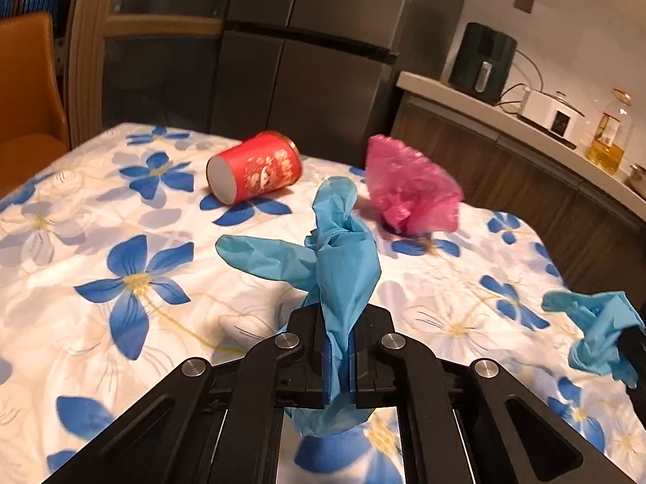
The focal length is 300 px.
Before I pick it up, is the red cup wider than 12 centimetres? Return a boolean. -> false
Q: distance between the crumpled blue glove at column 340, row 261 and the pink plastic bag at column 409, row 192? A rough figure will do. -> approx 23 centimetres
